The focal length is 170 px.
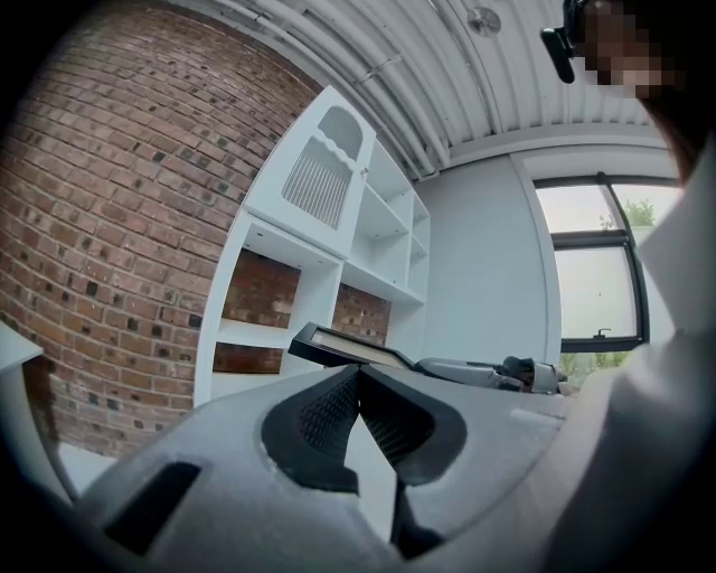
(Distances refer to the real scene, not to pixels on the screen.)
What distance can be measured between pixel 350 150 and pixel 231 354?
843mm

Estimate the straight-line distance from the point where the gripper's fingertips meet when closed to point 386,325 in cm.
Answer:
113.9

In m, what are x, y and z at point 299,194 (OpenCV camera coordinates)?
(-0.146, -0.221, 0.374)

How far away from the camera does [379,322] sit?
1.148 m

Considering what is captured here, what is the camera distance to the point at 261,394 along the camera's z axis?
0.216 feet

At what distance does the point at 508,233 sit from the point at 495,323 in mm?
679

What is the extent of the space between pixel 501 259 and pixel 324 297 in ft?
4.078

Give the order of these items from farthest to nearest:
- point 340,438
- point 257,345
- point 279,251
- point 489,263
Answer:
1. point 489,263
2. point 279,251
3. point 257,345
4. point 340,438

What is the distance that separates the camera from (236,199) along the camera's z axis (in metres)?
0.508

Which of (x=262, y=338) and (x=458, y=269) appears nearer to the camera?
(x=262, y=338)

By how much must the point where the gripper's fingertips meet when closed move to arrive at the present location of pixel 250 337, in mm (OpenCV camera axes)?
(-227, 55, 189)

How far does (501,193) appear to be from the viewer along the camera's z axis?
1060mm

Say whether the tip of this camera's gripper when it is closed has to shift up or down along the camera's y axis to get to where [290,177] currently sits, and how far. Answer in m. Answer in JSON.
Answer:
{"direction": "up", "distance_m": 0.313}

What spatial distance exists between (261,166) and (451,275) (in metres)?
1.353

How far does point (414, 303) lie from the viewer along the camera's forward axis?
3.353 feet

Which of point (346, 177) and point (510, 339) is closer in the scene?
point (346, 177)

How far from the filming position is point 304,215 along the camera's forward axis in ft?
1.242

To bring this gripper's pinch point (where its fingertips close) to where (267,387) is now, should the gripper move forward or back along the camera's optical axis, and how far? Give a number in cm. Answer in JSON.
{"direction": "back", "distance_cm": 3.7}

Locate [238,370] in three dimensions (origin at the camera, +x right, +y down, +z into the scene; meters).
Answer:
(-0.439, 0.320, 0.503)

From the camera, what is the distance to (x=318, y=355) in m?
0.156

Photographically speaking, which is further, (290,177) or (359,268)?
(359,268)

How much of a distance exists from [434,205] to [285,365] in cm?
170.1

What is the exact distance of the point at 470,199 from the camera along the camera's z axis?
1236 mm

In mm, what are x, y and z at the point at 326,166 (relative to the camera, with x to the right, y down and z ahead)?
(-96, -348, 435)

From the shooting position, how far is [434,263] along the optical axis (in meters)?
1.311

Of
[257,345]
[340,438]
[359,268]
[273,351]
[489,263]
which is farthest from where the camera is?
[489,263]

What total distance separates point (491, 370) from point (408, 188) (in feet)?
3.381
